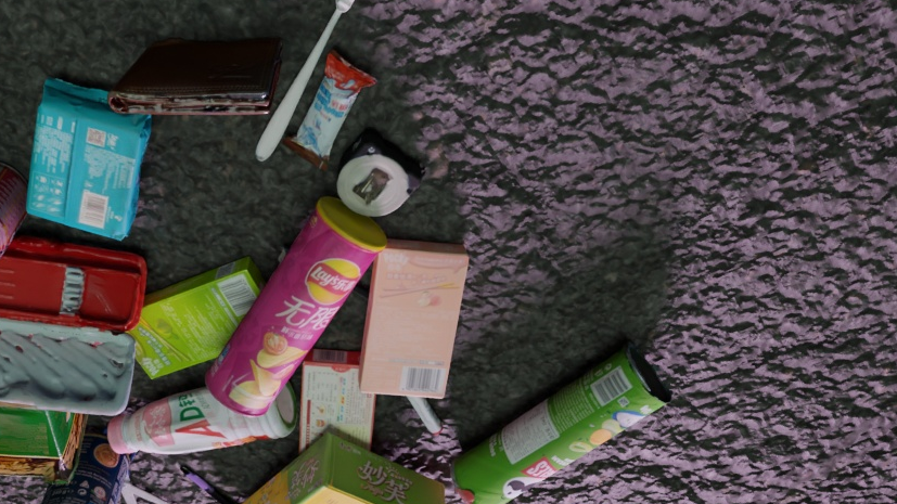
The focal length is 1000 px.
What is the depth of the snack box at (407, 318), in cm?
94.3
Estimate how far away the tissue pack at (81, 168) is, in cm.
85.6
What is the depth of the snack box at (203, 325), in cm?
97.2
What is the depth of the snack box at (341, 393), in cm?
104.0
